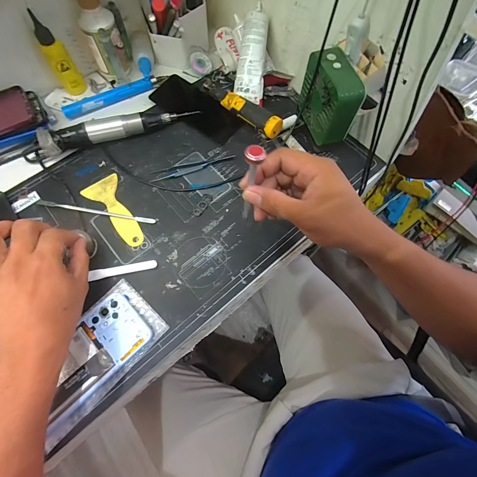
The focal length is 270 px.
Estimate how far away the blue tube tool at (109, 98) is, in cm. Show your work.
Edge pixels: (63, 114), (157, 80)
True size across the view: about 16.9 cm
Apparent size = sqrt((157 - 63)^2 + (114 - 80)^2) = 100 px
Distance = focal length * true size / apparent size = 270 * 16.9 / 100 = 45.6 cm
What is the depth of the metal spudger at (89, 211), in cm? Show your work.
Edge pixels: (36, 202), (157, 222)
True size across the view: about 17.4 cm
Apparent size = sqrt((157 - 36)^2 + (222 - 202)^2) = 123 px
Distance = focal length * true size / apparent size = 270 * 17.4 / 123 = 38.2 cm
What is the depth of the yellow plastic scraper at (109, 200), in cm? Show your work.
Edge pixels: (99, 180), (135, 247)
True size across the view: about 11.0 cm
Apparent size = sqrt((135 - 99)^2 + (247 - 180)^2) = 76 px
Distance = focal length * true size / apparent size = 270 * 11.0 / 76 = 39.1 cm
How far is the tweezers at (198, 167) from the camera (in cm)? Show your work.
Edge pixels: (152, 180), (234, 155)
True size across the view: about 13.0 cm
Apparent size = sqrt((234 - 152)^2 + (180 - 155)^2) = 86 px
Distance = focal length * true size / apparent size = 270 * 13.0 / 86 = 40.8 cm
